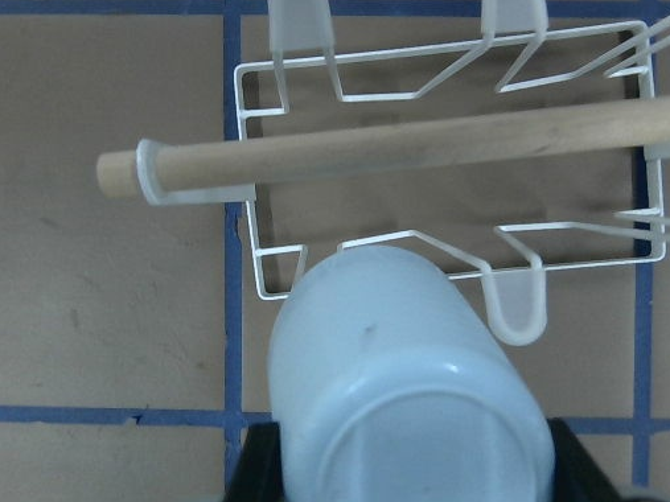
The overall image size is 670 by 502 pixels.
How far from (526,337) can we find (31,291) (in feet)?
0.970

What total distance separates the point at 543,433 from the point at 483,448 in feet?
0.046

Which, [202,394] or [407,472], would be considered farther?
[202,394]

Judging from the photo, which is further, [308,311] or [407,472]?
[308,311]

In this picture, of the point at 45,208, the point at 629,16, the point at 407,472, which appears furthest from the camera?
the point at 45,208

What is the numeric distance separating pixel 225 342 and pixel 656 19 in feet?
0.999

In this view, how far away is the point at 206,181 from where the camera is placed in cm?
17.7

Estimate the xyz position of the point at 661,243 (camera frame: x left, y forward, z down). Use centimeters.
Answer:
(-18.3, 33.8, -0.4)

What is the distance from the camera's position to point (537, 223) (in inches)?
13.50

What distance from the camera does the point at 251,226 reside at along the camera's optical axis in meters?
0.344

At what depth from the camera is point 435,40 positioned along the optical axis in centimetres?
33.9

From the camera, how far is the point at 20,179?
14.28 inches

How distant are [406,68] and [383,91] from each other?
18mm

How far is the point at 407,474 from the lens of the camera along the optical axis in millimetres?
119

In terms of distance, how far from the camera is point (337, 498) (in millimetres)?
119

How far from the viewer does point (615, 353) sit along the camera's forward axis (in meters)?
0.346

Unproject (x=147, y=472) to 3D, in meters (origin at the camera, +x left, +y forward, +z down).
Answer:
(0.110, 0.371, 0.130)

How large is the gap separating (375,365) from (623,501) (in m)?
0.051

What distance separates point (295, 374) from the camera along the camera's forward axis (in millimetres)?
140

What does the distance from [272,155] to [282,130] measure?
0.182m

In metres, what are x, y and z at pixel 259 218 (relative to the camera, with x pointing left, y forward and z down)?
(0.043, 0.353, -0.019)

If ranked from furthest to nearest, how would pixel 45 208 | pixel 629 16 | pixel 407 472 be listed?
pixel 45 208
pixel 629 16
pixel 407 472
